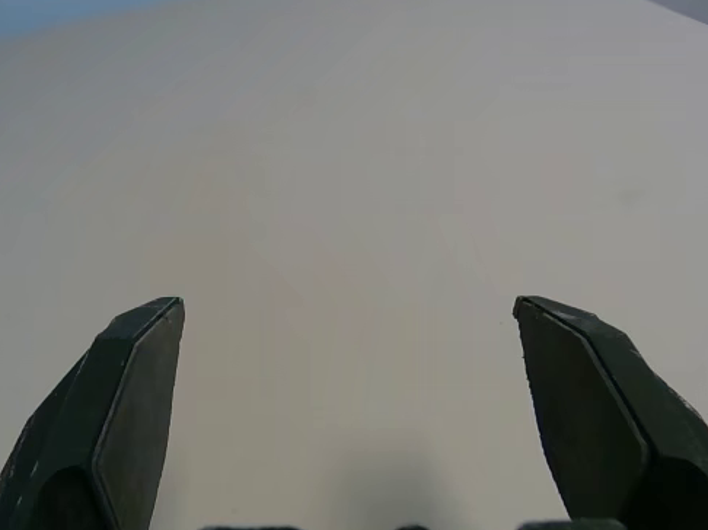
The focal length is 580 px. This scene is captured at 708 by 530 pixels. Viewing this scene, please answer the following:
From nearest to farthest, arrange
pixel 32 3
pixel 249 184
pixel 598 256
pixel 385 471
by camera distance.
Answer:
pixel 385 471
pixel 598 256
pixel 249 184
pixel 32 3

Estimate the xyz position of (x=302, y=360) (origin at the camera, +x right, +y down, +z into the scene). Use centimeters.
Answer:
(-2.0, 3.7, 22.0)

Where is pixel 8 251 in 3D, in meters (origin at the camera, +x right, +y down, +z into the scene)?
(-0.204, -0.008, 0.321)

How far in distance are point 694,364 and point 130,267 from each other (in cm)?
24.9

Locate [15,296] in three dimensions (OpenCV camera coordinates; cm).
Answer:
(-17.6, 1.6, 28.3)

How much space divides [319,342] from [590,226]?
0.133 metres

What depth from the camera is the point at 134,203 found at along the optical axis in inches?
13.48

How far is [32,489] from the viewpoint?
6.8 cm

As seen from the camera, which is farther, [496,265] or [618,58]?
[618,58]

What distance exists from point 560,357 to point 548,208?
0.183 metres

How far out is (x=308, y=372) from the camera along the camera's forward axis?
21.5cm

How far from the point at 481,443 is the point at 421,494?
2.6cm

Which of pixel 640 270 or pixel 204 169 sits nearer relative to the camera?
pixel 640 270

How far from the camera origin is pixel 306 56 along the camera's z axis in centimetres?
48.2

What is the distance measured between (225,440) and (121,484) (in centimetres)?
11.7

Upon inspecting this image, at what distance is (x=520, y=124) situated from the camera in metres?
0.348

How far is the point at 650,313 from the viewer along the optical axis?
216mm

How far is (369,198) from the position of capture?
310 mm

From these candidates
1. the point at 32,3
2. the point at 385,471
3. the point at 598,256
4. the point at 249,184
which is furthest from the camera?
the point at 32,3

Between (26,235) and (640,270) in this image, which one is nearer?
(640,270)

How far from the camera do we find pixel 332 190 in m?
0.322

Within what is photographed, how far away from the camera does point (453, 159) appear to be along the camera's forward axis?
1.076ft

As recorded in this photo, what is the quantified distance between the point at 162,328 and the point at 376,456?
3.93 inches
